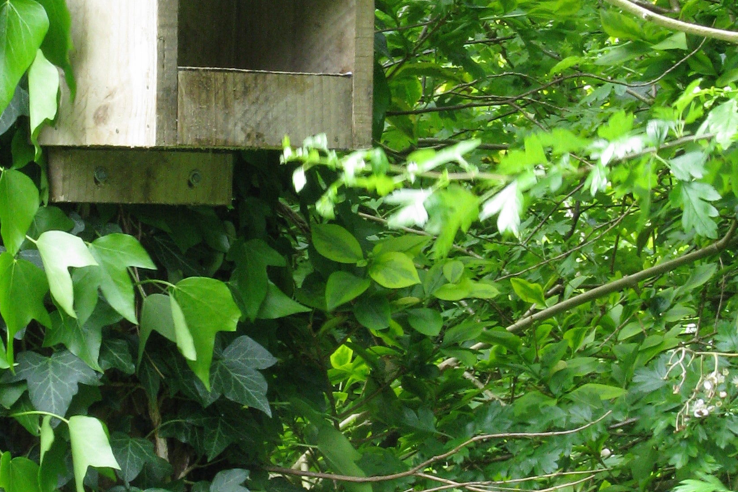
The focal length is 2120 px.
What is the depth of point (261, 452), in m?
1.725
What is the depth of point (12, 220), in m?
1.605
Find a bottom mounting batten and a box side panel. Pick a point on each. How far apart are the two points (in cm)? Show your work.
Bottom mounting batten: pixel (138, 176), depth ~ 164.7 cm
Box side panel: pixel (108, 44), depth ~ 159.0 cm
Offset in the image plane ~ 10.4 cm
Depth offset = 164.7 - 159.0 = 5.7 cm
Straight-line distance = sqrt(offset in the image plane**2 + depth offset**2) = sqrt(10.4**2 + 5.7**2) = 11.9 cm
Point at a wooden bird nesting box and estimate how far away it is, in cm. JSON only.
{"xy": [204, 27], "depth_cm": 170.7}
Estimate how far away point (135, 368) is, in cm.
163.2
